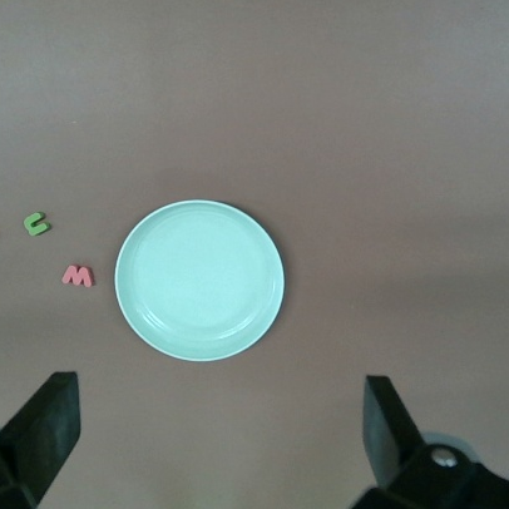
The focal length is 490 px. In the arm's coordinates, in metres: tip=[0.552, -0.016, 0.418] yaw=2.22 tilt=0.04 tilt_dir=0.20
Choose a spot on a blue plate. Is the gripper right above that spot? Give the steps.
Blue plate: at (199, 277)
Spot straight below the gripper: (250, 207)
Offset right in the image ≈ -0.063 m
Offset up in the image ≈ -0.085 m
Image right, in the arm's axes = (cos(yaw), sin(yaw)) = (cos(2.22), sin(2.22)) = (-0.605, 0.797)
Image up, in the arm's axes = (-sin(yaw), cos(yaw)) = (-0.797, -0.605)
Move = offset right · image right + offset up · image up = -0.063 · (-0.605, 0.797) + (-0.085) · (-0.797, -0.605) = (0.106, 0.001) m
Goal = tip + move = (0.552, -0.016) + (0.106, 0.001) = (0.658, -0.015) m
Distance to move = √(0.106² + 0.001²) = 0.106 m
Lined up (within 0.02 m)? 0.106 ≥ 0.02, so no
